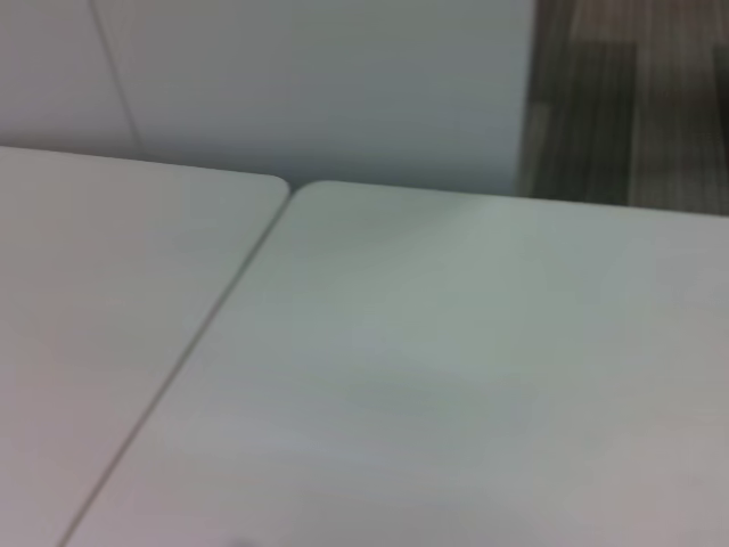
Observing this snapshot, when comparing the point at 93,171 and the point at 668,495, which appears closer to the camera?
the point at 668,495

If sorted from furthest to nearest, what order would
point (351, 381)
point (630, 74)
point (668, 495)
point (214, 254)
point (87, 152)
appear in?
point (630, 74)
point (87, 152)
point (214, 254)
point (351, 381)
point (668, 495)

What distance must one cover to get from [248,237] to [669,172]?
1.32 metres

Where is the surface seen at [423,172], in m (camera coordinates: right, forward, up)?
(0.061, 0.641, 0.096)

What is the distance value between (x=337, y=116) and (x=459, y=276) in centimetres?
19.9

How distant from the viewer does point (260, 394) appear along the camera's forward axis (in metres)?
0.46

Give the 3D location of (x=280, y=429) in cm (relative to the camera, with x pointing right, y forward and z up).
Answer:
(-4.8, 43.9, -9.6)

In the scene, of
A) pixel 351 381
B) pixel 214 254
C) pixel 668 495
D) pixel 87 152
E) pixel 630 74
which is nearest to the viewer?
pixel 668 495

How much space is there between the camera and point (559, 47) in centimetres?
209.6

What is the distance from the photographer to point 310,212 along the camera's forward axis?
60.1 centimetres

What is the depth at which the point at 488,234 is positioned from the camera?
55.3cm

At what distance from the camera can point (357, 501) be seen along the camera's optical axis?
0.40m

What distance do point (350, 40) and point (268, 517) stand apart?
374mm

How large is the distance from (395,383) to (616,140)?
1.46m

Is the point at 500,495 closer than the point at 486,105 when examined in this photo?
Yes

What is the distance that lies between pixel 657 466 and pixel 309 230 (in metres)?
0.32

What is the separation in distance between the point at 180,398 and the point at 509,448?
0.22 meters

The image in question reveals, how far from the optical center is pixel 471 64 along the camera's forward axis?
0.56 meters

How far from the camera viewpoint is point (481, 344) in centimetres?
47.1

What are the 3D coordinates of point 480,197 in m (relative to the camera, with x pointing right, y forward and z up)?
(0.104, 0.590, 0.067)

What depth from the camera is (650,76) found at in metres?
1.91

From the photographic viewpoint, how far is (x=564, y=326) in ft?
1.55

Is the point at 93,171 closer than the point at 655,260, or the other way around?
the point at 655,260
